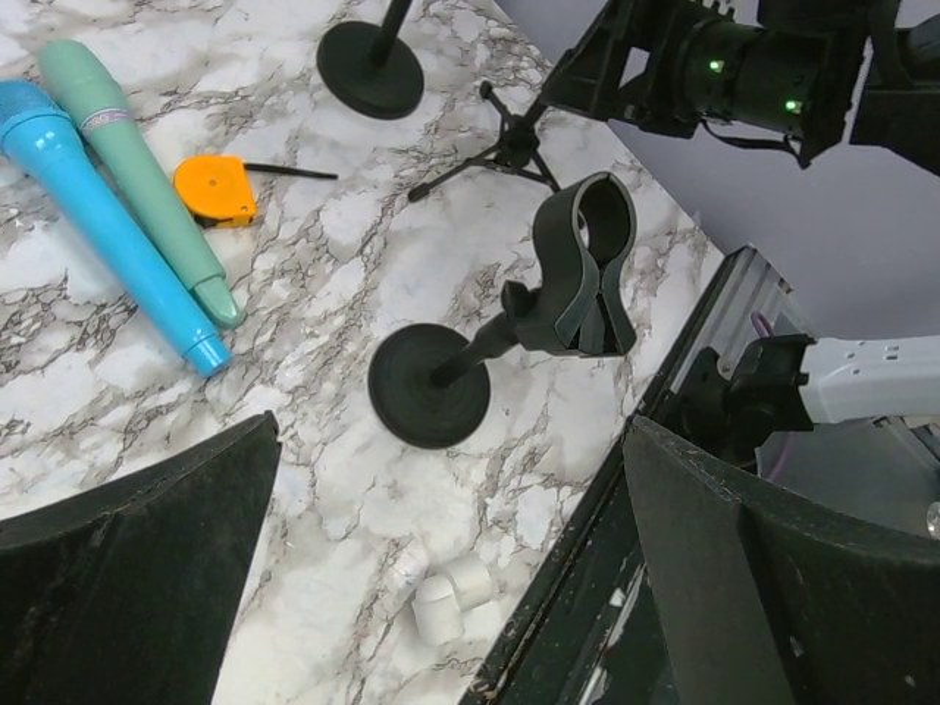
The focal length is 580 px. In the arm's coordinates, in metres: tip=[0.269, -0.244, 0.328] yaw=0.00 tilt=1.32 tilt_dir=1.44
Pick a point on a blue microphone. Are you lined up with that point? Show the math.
Blue microphone: at (40, 140)
Where the gripper would land if lowered vertically: (271, 546)
Offset right in the picture ≈ -0.190 m
Offset up in the picture ≈ 0.245 m
Picture right, in the arm's axes = (cos(yaw), sin(yaw)) = (cos(0.00), sin(0.00)) = (1.000, 0.000)
Picture up, in the arm's axes = (-sin(yaw), cos(yaw)) = (0.000, 1.000)
Move = offset right × picture right + offset up × picture up = -0.190 × (1.000, 0.000) + 0.245 × (0.000, 1.000) = (-0.190, 0.245) m
Goal = tip + move = (0.269, -0.244) + (-0.190, 0.245) = (0.079, 0.001) m
Distance to move = √((-0.190)² + 0.245²) = 0.310 m
Lined up (within 0.02 m)? 0.310 ≥ 0.02, so no
